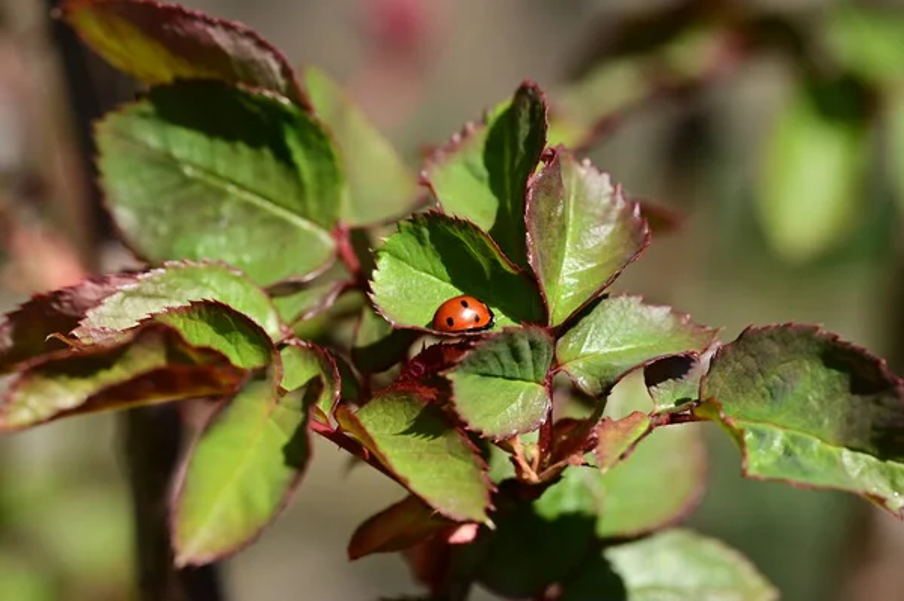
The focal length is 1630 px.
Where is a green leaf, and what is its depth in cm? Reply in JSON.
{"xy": [223, 178], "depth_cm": 20.4}
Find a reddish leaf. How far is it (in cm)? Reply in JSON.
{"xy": [397, 527], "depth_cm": 17.8}
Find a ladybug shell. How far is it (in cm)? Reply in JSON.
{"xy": [463, 315], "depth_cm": 17.6}
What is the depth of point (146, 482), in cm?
23.2
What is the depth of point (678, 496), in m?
0.219
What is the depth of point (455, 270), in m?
0.180
